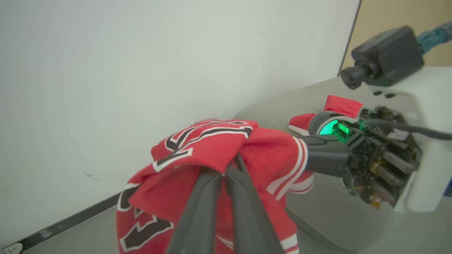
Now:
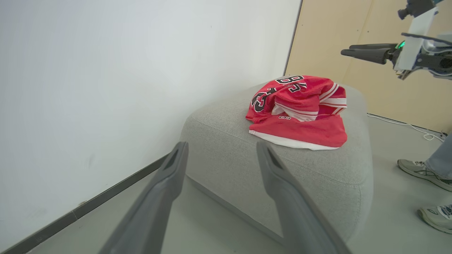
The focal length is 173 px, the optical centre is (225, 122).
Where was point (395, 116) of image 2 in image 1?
out of view
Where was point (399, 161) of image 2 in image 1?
out of view
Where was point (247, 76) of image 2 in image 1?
[296, 78]
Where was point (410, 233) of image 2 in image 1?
out of view
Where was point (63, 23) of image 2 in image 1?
[152, 43]
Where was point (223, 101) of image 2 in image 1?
[268, 102]
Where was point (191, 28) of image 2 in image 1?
[243, 38]
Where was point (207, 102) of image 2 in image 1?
[254, 103]
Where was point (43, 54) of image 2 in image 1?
[139, 65]
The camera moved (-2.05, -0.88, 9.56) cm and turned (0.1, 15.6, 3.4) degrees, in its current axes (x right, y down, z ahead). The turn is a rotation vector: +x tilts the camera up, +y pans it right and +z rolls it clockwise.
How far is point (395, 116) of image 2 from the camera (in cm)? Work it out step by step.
Same point in image 1: out of view, so can't triangulate
Depth ≈ 143.3 cm
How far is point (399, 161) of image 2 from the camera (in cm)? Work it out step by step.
Same point in image 1: out of view, so can't triangulate
Depth ≈ 89.8 cm
